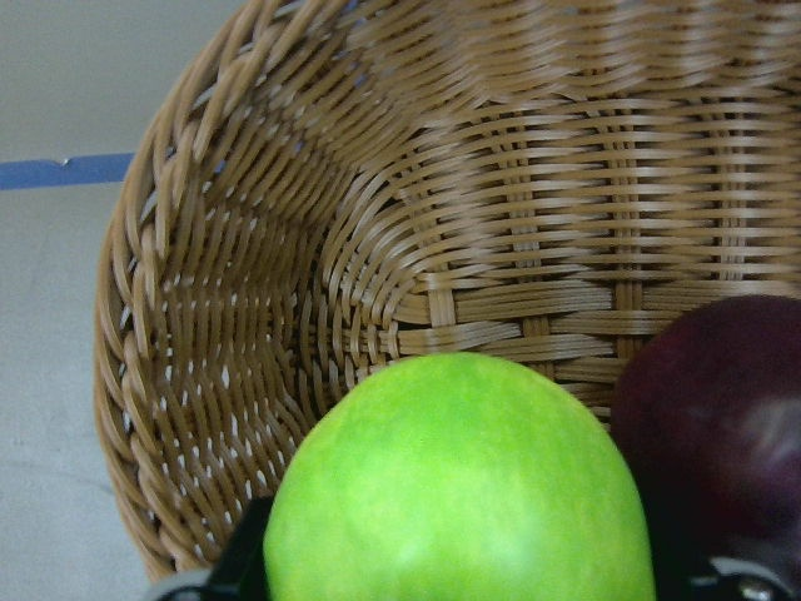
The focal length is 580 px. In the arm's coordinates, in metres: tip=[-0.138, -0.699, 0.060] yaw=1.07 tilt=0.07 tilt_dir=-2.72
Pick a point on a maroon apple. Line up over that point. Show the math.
Maroon apple: pixel (707, 400)
Where the gripper would land: (444, 450)
Error right in the picture ≈ 0.063 m
Error up in the picture ≈ 0.033 m
Picture right, in the arm's axes = (cos(yaw), sin(yaw)) = (cos(1.07), sin(1.07)) = (0.480, 0.877)
Picture up, in the arm's axes = (-sin(yaw), cos(yaw)) = (-0.877, 0.480)
Move = error right * picture right + error up * picture up = 0.063 * (0.480, 0.877) + 0.033 * (-0.877, 0.480) = (0.001, 0.071) m
Target = tip + move = (-0.138, -0.699) + (0.001, 0.071) = (-0.137, -0.628) m
Length of the move = sqrt(0.001^2 + 0.071^2) = 0.071 m
Lined up already (within 0.02 m)? 0.071 >= 0.02, so no
